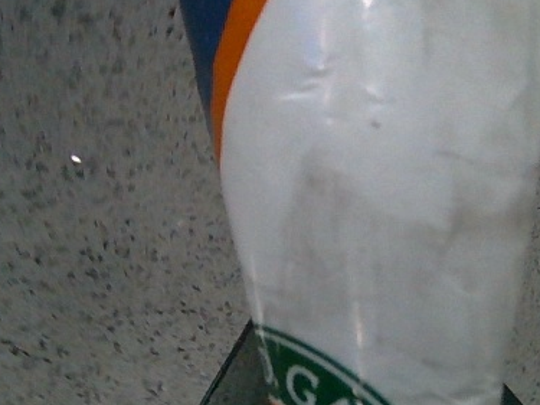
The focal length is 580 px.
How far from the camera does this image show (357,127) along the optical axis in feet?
0.197

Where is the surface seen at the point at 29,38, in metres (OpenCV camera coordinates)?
(-0.066, -0.045, 0.155)

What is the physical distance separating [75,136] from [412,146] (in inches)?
4.79

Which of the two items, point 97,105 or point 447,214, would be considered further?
point 97,105

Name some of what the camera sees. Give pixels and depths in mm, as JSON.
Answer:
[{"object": "can", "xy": [379, 130], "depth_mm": 60}]

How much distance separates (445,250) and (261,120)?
0.081 feet

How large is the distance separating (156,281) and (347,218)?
11.6 centimetres

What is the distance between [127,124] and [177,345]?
0.216 feet

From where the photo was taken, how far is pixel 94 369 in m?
0.161

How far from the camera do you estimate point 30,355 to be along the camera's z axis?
0.155 m

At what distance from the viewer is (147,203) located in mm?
167

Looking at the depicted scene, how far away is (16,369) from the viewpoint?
0.503ft

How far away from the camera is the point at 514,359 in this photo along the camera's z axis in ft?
0.732

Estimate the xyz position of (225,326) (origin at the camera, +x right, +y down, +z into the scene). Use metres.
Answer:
(-0.013, 0.037, 0.176)

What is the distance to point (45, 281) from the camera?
156mm

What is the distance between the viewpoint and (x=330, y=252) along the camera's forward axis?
0.063 meters

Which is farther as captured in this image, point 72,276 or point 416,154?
point 72,276
